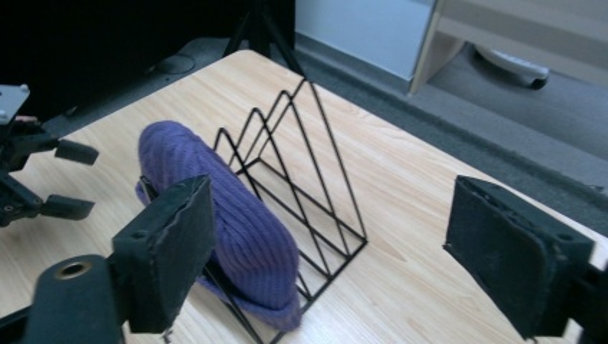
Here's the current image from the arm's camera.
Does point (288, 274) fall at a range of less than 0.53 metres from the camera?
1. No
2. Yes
2

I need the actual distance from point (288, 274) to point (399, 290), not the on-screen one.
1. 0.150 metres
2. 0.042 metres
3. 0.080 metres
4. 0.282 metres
1

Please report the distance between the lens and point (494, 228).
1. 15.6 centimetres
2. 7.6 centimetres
2

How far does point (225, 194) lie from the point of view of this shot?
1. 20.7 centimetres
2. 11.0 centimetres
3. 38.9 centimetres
1

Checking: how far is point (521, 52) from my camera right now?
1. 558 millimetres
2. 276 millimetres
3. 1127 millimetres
3

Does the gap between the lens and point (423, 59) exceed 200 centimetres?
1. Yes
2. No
2

